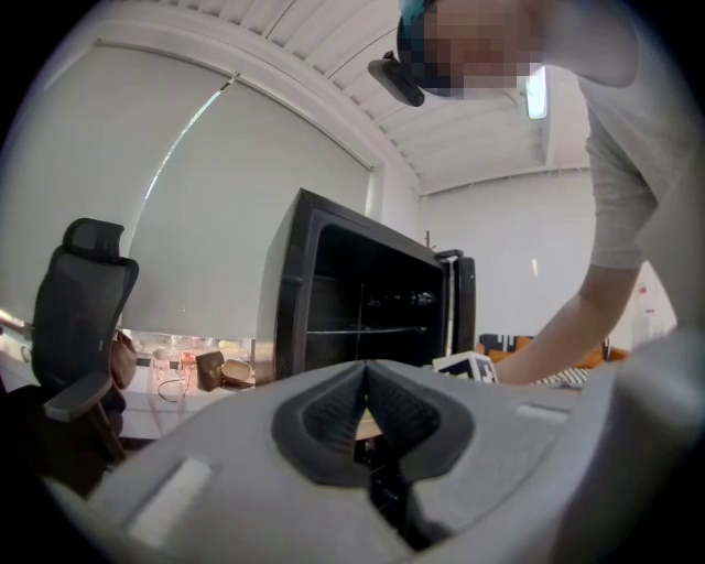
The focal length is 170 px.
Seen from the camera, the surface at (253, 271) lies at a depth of 3 ft.
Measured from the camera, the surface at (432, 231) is 8 ft away.
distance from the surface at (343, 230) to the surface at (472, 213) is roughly 8 ft
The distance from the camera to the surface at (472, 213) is 7 ft.
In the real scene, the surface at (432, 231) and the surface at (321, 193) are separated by 6 ft, point to point.
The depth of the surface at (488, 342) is 5 ft.
